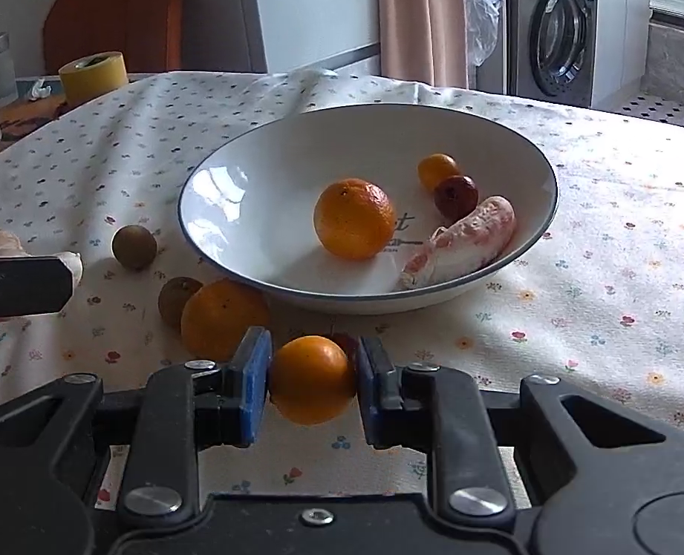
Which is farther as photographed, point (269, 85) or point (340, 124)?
point (269, 85)

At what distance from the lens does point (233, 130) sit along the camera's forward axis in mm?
454

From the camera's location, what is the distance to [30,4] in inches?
43.04

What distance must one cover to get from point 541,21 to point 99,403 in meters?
1.823

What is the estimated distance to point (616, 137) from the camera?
0.395 m

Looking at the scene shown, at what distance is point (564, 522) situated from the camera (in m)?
0.055

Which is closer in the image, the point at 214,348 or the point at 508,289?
the point at 214,348

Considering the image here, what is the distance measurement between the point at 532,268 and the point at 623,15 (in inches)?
90.08

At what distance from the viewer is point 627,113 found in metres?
2.157

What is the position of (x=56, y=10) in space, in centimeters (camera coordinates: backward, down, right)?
(-114.2, -65.8, -72.2)

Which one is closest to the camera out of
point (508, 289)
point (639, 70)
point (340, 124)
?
point (508, 289)

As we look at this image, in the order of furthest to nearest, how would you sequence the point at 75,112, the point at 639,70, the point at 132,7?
the point at 639,70
the point at 132,7
the point at 75,112

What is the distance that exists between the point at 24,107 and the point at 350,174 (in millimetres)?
516

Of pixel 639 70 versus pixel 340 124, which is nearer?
pixel 340 124

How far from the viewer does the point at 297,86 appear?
541 millimetres

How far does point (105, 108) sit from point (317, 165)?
0.990 ft

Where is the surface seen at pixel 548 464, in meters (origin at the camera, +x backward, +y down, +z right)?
(-0.075, 0.028, 0.030)

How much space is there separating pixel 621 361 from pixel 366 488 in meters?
0.123

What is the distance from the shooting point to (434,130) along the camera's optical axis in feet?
1.172

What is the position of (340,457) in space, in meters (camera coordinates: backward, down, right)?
(-0.203, 0.069, 0.000)

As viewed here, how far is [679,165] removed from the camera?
350 millimetres

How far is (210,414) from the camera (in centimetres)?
9.4

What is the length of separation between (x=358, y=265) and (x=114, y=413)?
8.12 inches
